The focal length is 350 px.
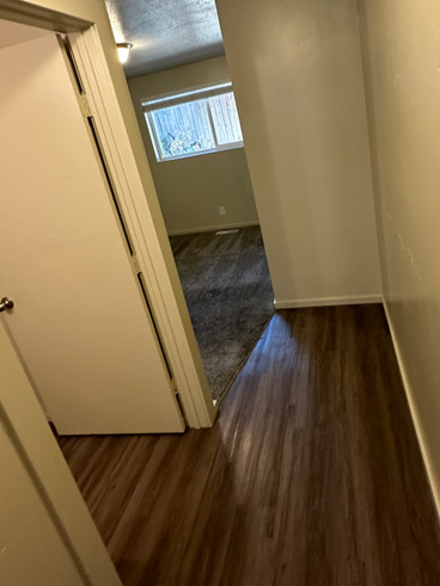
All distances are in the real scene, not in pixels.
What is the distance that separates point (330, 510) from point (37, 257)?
5.62 feet

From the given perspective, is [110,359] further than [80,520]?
Yes

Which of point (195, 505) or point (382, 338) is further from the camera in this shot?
point (382, 338)

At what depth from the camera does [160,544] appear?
1663mm

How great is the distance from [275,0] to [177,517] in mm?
2846

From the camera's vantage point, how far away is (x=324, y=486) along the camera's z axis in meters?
1.64

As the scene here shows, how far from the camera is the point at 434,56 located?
0.68 m

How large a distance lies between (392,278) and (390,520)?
44.6 inches

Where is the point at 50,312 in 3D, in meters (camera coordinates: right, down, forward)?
(-0.86, 0.07, 1.94)

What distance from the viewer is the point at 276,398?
2.16 metres

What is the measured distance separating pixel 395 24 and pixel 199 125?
425cm

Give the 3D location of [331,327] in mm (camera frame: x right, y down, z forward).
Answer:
(831, 226, 2605)

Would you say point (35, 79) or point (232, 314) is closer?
point (35, 79)

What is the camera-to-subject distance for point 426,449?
1.53 metres

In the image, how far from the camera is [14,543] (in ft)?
3.30

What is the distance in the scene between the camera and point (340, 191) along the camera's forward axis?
2416 mm

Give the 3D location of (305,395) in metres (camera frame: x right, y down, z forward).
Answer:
(0.50, 0.56, 2.12)

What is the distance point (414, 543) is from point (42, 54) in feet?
7.56

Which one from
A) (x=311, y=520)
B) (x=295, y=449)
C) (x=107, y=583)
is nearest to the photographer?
(x=107, y=583)

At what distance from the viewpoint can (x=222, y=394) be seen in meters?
2.31

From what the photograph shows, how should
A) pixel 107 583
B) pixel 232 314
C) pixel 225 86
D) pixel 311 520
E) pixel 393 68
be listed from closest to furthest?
pixel 393 68 < pixel 107 583 < pixel 311 520 < pixel 232 314 < pixel 225 86

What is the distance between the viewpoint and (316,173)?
94.8 inches

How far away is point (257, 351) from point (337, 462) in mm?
977
